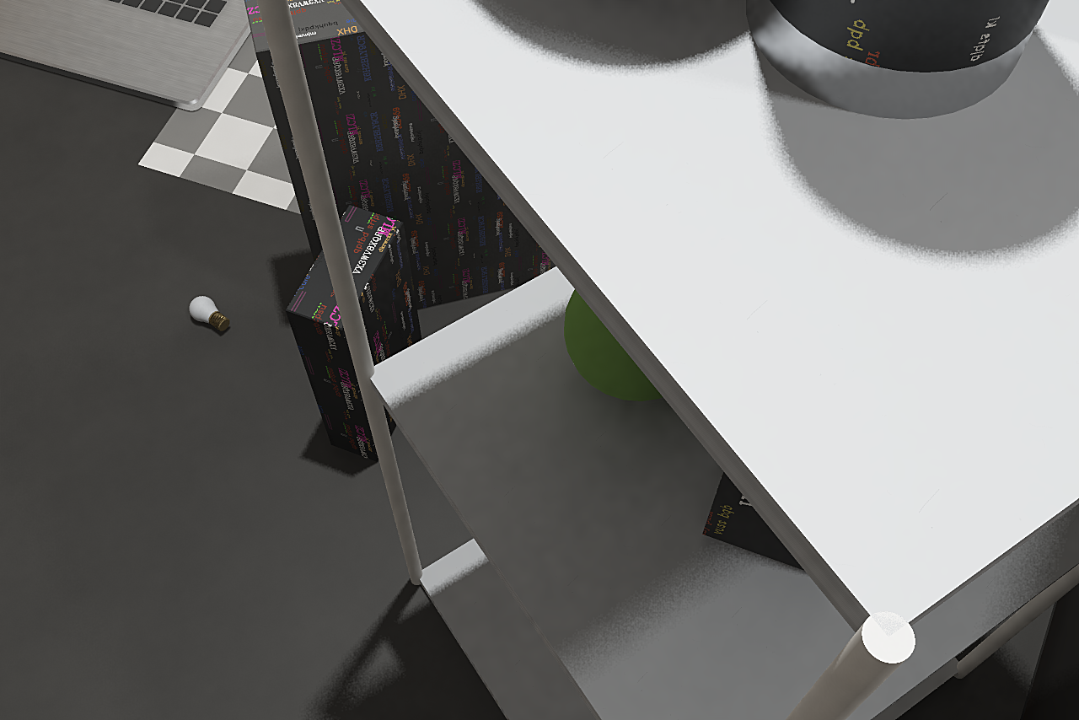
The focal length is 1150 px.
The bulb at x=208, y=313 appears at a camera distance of 35.8 inches.
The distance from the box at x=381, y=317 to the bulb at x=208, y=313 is 8.5 inches.
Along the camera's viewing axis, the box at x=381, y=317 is 30.0 inches out.
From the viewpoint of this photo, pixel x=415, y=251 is 34.0 inches away.
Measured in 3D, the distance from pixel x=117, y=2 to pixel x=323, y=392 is 20.8 inches.
